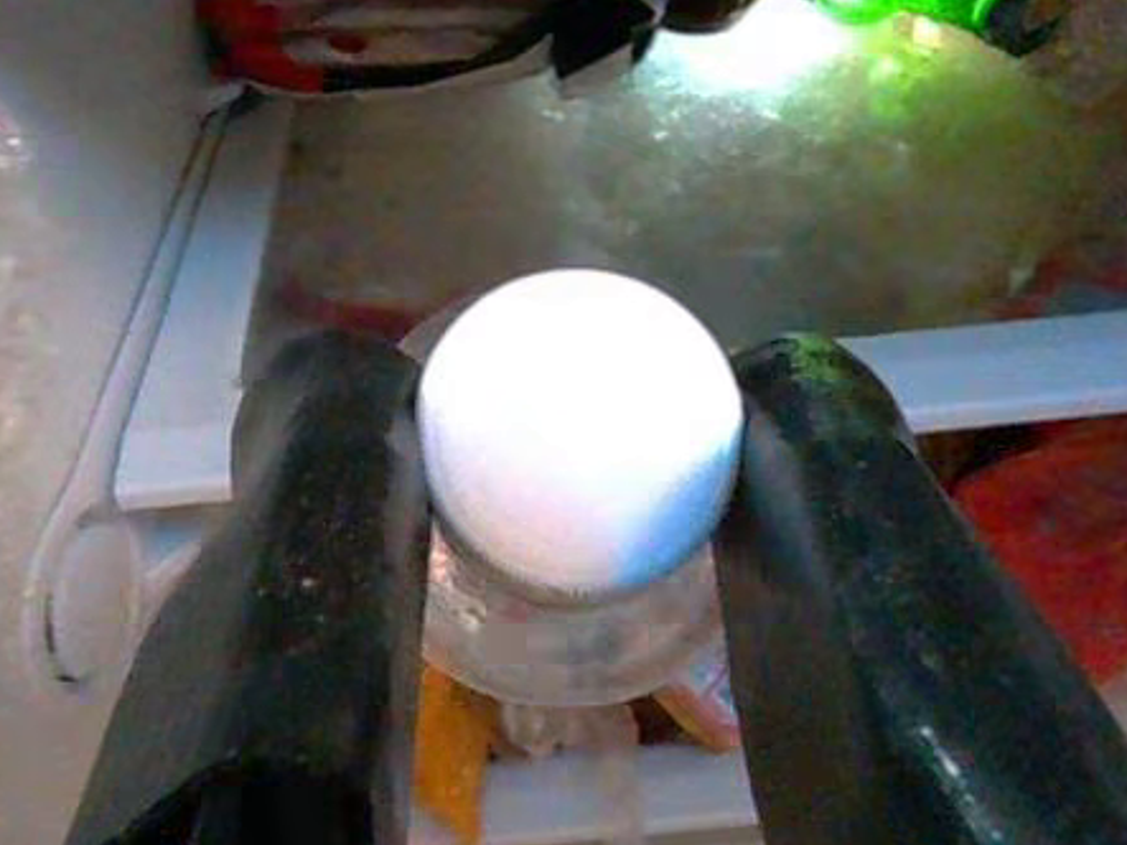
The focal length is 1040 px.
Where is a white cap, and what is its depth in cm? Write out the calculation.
Pixel: (578, 400)
Endpoints: (580, 271), (580, 594)
Size in the image = 594 − 271 = 323 px
Actual size ≈ 2.9 cm
Depth = focal length × actual size ÷ size in the image = 1040 × 2.9 ÷ 323 = 9.3 cm
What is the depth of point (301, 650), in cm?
6.0
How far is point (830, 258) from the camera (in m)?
0.428
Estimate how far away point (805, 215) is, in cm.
43.9
